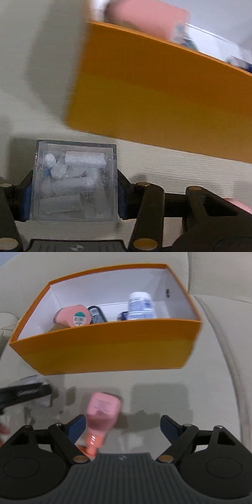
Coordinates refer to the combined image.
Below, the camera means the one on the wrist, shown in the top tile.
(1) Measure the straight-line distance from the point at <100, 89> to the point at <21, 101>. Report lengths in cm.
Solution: Roughly 8.9 centimeters in a straight line.
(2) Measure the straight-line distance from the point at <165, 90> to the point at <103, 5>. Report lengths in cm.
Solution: Roughly 19.4 centimeters in a straight line.
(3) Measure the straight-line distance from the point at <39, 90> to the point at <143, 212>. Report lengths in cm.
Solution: Roughly 17.9 centimeters in a straight line.
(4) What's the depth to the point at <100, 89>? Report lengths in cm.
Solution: The depth is 17.3 centimeters.
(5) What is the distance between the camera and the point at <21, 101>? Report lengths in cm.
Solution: I'd say 21.1 centimeters.
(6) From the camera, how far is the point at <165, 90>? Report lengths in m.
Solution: Its depth is about 0.172 meters.
